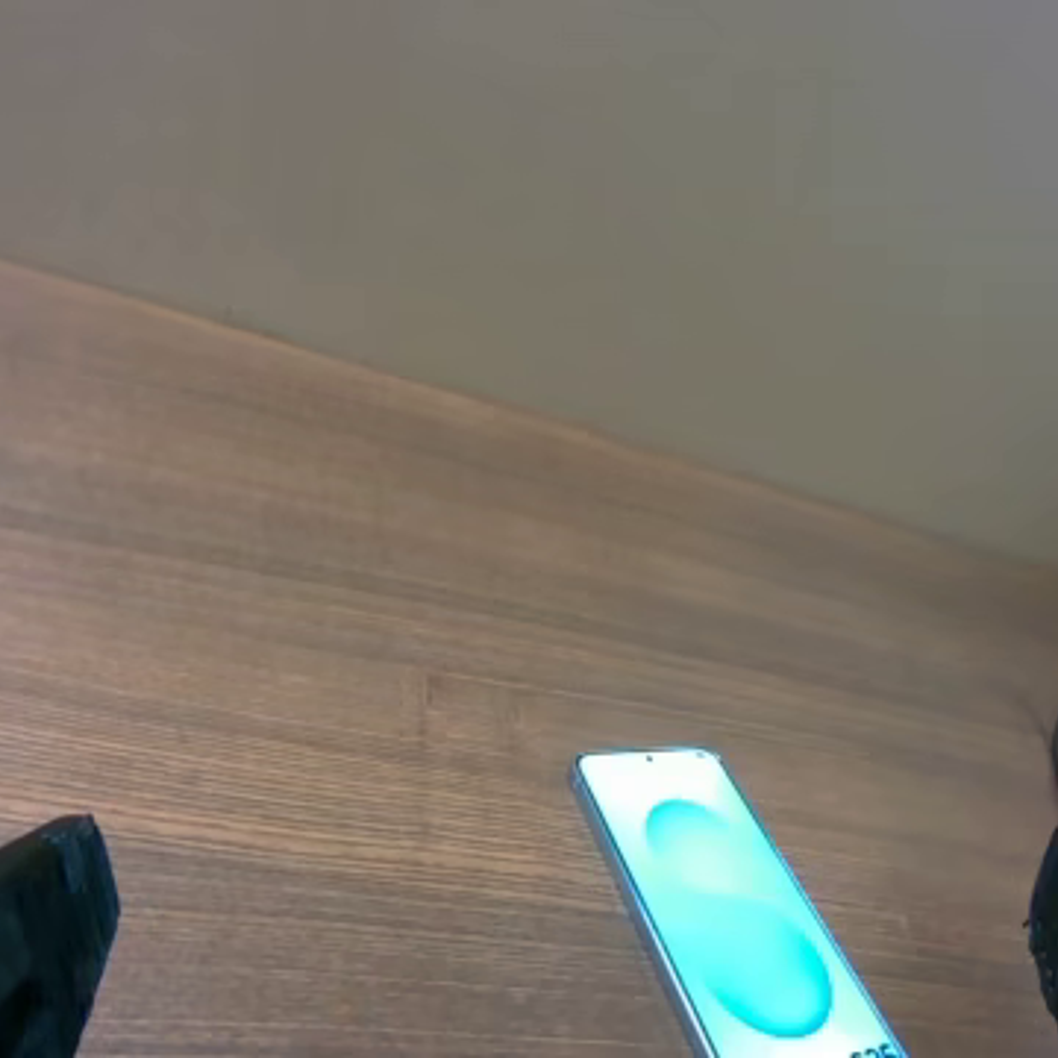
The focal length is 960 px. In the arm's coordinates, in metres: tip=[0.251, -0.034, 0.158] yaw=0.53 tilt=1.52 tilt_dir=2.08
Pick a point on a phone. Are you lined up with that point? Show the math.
Phone: pixel (768, 988)
Spot straight below the gripper: below the image
Gap right in the image: about 0.131 m
Gap up in the image: about 0.130 m
Image right, in the arm's axes = (cos(yaw), sin(yaw)) = (cos(0.53), sin(0.53)) = (0.863, 0.506)
Image up, in the arm's axes = (-sin(yaw), cos(yaw)) = (-0.506, 0.863)
Move = gap right * image right + gap up * image up = 0.131 * (0.863, 0.506) + 0.130 * (-0.506, 0.863) = (0.047, 0.178) m
Target = tip + move = (0.251, -0.034) + (0.047, 0.178) = (0.298, 0.144) m
Length of the move = sqrt(0.047^2 + 0.178^2) = 0.184 m
Lined up (within 0.02 m)? 0.184 >= 0.02, so no
